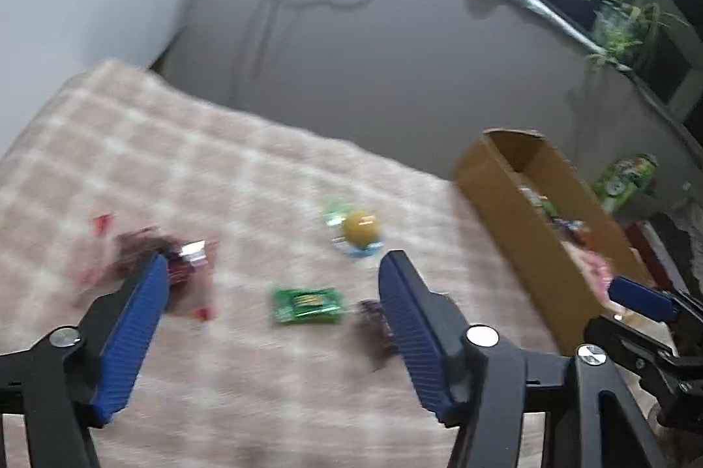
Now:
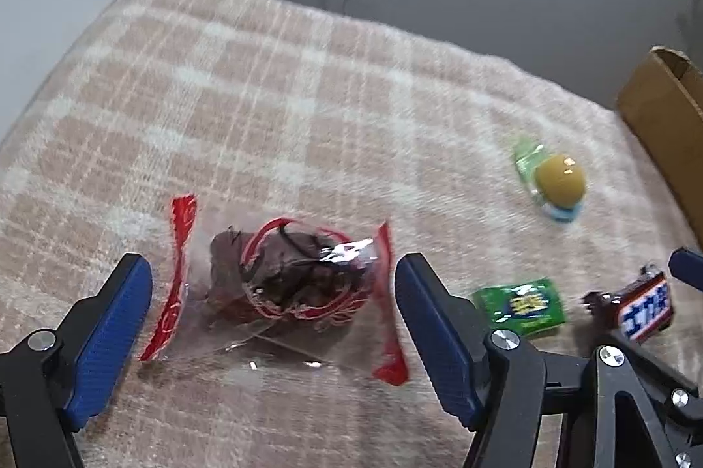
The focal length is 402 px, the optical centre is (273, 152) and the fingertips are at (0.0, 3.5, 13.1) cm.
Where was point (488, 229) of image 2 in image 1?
[294, 254]
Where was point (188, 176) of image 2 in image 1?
[108, 204]
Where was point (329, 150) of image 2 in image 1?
[194, 197]
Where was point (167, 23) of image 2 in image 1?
[102, 106]
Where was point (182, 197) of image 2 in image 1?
[105, 215]
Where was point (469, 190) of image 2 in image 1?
[285, 229]
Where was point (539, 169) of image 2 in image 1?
[344, 220]
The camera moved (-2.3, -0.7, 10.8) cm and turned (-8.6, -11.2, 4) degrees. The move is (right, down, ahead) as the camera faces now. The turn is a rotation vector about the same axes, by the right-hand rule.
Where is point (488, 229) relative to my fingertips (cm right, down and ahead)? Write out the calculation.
In image 1: (294, 254)
Lens distortion: too large to triangulate
Depth by eye ≈ 14.9 cm
Right of the camera ≈ 9.0 cm
Down from the camera ≈ 3.2 cm
Offset = (right, down, depth) - fingertips = (9.0, 3.2, 14.9) - (0.0, 3.5, 13.1) = (9.0, -0.3, 1.8) cm
Between the fingers? no
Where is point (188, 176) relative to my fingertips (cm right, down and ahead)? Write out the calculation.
In image 1: (108, 204)
Lens distortion: too large to triangulate
Depth by eye ≈ 14.3 cm
Right of the camera = (x - centre x) * depth / focal length = (188 - 273) * 14.3 / 402 = -3.0 cm
Down from the camera = (y - centre y) * depth / focal length = (176 - 152) * 14.3 / 402 = 0.9 cm
Offset = (right, down, depth) - fingertips = (-3.0, 0.9, 14.3) - (0.0, 3.5, 13.1) = (-3.0, -2.6, 1.2) cm
Between the fingers? no
